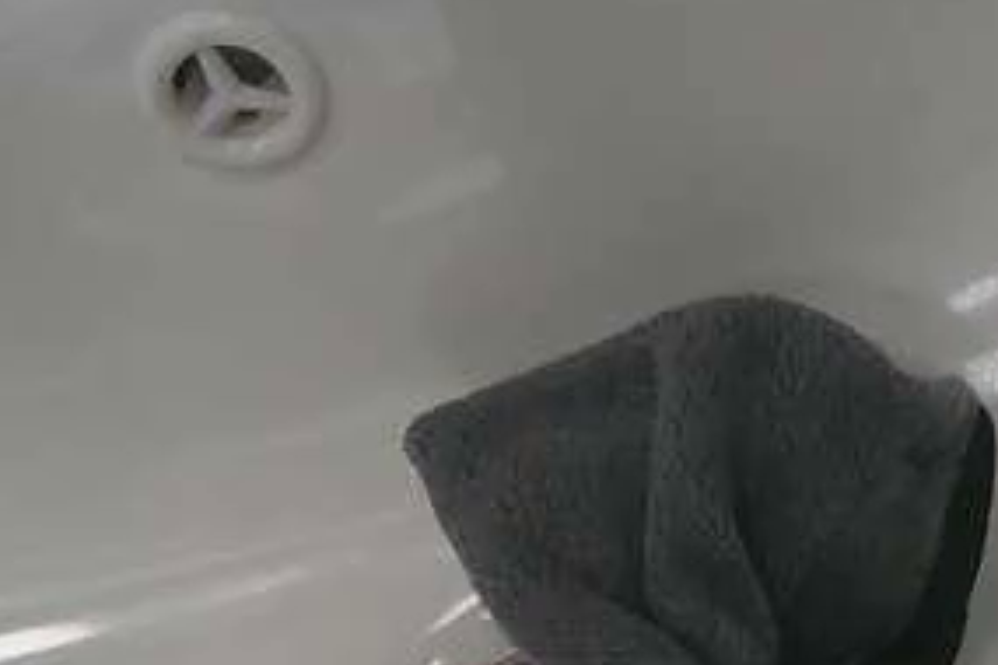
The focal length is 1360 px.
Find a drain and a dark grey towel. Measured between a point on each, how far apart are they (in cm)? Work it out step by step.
Drain: pixel (225, 82), depth ≈ 20.0 cm
Dark grey towel: pixel (625, 544), depth ≈ 19.2 cm
Gap across the image ≈ 9.0 cm
Depth gap = 20.0 - 19.2 = 0.8 cm
Distance = √(gap across the image² + depth gap²) = √(9.0² + 0.8²) = 9.0 cm
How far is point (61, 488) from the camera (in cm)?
25.5
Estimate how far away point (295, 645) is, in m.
0.261
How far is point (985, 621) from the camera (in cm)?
23.0
